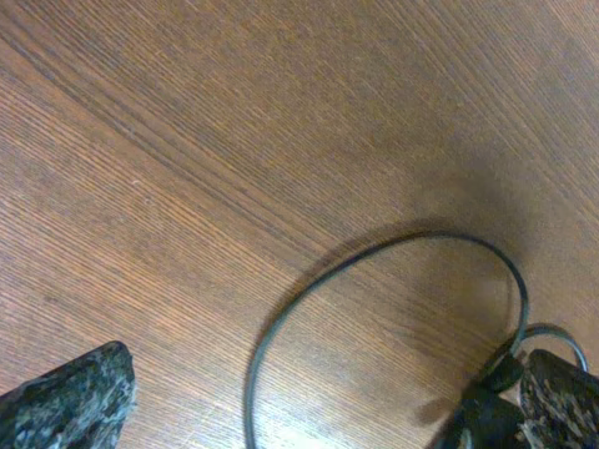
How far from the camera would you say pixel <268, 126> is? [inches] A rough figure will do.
10 inches.
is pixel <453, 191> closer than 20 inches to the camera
Yes.
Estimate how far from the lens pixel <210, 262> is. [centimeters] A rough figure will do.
25 centimeters.
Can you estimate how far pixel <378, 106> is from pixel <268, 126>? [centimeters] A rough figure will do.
8 centimeters.
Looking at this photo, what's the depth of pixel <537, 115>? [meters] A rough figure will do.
0.31 meters.
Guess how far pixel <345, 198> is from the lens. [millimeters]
273 millimeters.
